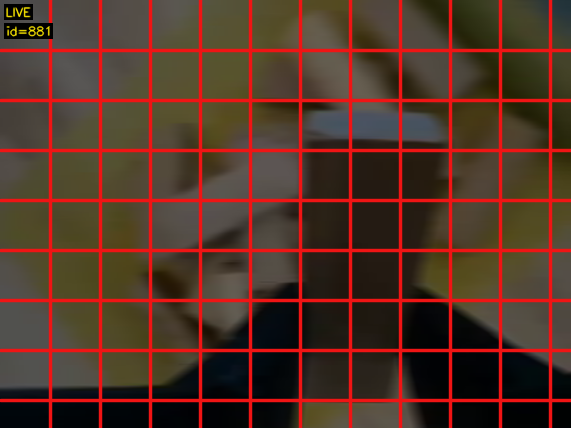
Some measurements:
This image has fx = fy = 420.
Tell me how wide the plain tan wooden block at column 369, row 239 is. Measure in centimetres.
approximately 2.4 cm

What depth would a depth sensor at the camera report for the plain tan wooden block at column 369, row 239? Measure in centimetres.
approximately 8.0 cm

